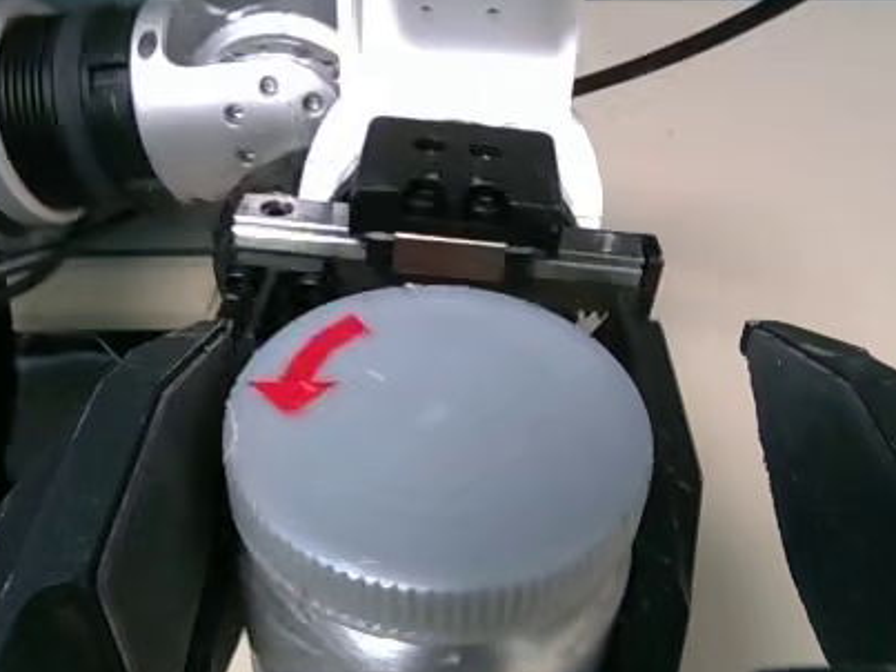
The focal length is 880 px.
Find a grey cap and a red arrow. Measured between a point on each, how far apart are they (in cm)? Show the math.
Grey cap: at (441, 475), depth: about 9.6 cm
Red arrow: at (296, 386), depth: about 10.7 cm
Gap in the image plane: about 1.9 cm
Depth gap = 10.7 - 9.6 = 1.1 cm
Distance = sqrt(gap in the image plane^2 + depth gap^2) = sqrt(1.9^2 + 1.1^2) = 2.2 cm
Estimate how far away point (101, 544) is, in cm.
7.7
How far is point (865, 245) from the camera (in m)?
0.422
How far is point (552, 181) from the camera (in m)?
0.168
